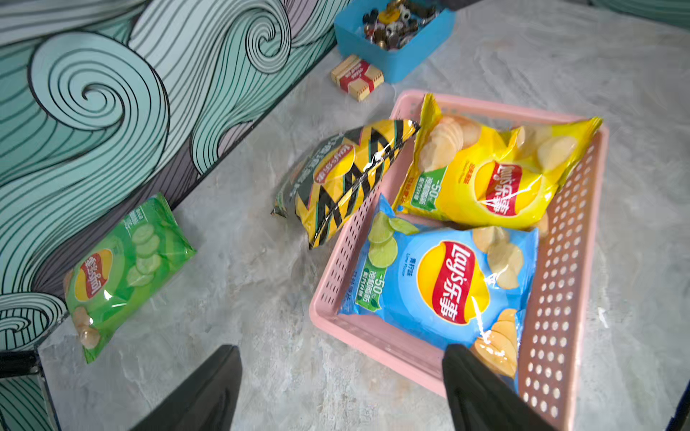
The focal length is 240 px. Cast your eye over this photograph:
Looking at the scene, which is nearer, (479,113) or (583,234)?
(583,234)

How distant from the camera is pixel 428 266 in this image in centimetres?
27.7

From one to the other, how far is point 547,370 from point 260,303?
1.194 ft

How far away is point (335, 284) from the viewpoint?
1.072ft

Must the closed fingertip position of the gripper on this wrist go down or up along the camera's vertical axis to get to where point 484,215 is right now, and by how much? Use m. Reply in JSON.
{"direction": "up", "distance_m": 0.055}

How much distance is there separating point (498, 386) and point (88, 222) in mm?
615

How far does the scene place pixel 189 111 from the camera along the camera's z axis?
452 millimetres

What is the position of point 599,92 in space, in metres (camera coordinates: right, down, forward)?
(0.428, -0.197, 0.400)

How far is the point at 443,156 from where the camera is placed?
323 millimetres

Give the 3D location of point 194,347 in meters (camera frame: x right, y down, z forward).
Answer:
(-0.227, 0.186, 0.376)

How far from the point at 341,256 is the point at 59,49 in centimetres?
43.6

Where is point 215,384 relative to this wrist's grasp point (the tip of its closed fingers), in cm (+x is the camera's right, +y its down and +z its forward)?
(-4.0, -0.2, -1.9)

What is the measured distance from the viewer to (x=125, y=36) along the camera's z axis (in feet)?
1.12

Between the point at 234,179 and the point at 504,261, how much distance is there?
46.2cm

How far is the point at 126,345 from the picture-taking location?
0.40 m

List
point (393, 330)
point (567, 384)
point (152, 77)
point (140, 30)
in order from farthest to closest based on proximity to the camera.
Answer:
point (152, 77) > point (140, 30) > point (393, 330) > point (567, 384)

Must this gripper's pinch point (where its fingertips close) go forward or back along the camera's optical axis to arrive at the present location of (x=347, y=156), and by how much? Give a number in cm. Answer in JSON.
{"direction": "forward", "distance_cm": 19.7}

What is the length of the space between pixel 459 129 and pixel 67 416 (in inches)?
28.14

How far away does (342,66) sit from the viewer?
1.687ft

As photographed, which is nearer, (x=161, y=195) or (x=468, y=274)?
(x=468, y=274)

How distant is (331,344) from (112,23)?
50.8cm

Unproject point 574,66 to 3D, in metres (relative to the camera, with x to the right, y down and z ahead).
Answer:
(0.413, -0.253, 0.427)

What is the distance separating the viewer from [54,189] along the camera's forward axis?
1.235 feet

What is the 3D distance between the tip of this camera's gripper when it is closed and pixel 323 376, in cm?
27.9

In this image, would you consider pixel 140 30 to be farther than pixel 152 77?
No

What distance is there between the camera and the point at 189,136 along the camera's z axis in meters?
0.47

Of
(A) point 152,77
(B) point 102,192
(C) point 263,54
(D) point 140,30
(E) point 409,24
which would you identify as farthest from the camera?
(E) point 409,24
